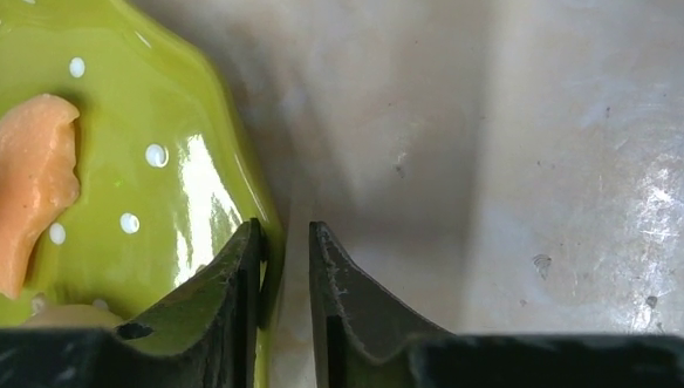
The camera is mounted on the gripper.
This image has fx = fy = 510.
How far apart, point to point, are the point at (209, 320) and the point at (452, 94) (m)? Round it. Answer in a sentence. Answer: The direct distance between the point at (209, 320) and the point at (452, 94) works out to 0.09 meters.
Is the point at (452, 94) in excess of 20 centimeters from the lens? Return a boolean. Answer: false
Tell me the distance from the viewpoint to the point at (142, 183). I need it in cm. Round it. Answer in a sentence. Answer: The estimated depth of the point at (142, 183) from the camera is 16 centimeters.
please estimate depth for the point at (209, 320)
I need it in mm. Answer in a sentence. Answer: The distance between the lens and the point at (209, 320) is 78 millimeters.
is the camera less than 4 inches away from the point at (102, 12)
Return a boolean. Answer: false
